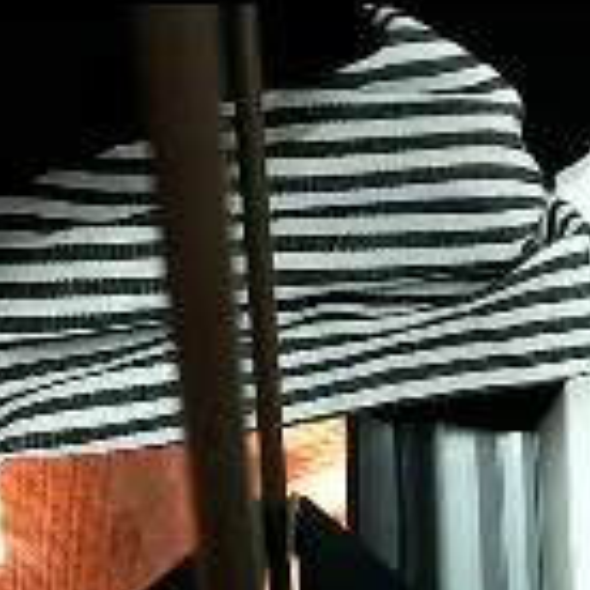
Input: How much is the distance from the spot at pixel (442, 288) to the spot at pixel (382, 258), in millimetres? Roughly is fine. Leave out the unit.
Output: 17
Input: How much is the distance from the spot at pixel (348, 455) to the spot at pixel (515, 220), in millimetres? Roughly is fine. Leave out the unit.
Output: 92
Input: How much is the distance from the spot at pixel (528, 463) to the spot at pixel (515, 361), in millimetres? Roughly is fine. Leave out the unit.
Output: 76
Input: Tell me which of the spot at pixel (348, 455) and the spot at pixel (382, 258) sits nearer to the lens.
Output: spot at pixel (382, 258)
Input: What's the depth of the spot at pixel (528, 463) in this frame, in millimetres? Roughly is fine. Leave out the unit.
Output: 324
